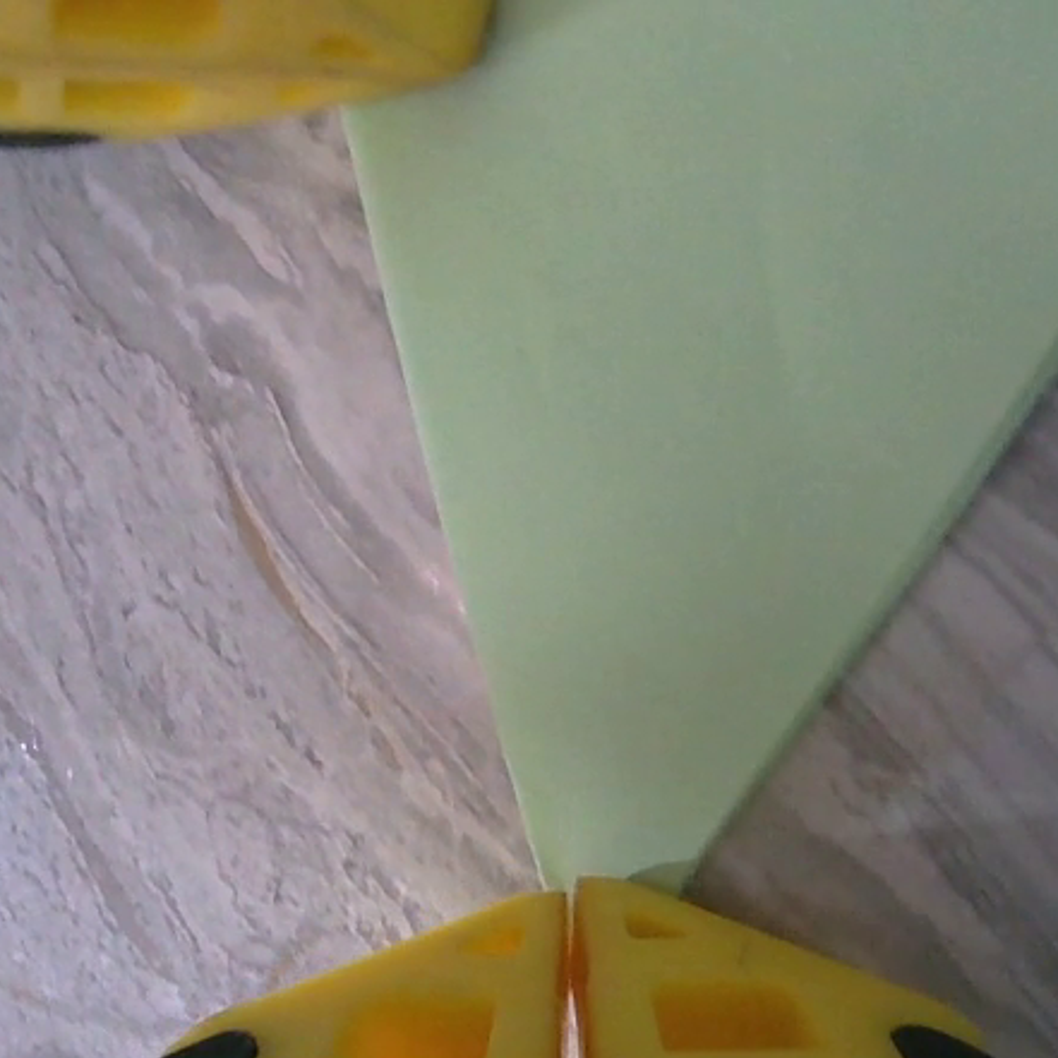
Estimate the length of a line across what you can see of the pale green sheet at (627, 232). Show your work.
Real size: about 5.9 cm
Edge pixels: (427, 94), (980, 476)
Size in the image = sqrt((980 - 427)^2 + (476 - 94)^2) = 672 px
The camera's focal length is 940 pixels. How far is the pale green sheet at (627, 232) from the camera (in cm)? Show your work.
Distance = focal length * real size / size in the image = 940 * 5.9 / 672 = 8.3 cm
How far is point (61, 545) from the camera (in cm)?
12.2
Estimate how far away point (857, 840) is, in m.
0.08
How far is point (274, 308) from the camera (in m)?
0.10
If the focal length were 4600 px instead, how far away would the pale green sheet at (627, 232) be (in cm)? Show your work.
Distance = focal length * real size / size in the image = 4600 * 5.9 / 672 = 40.4 cm
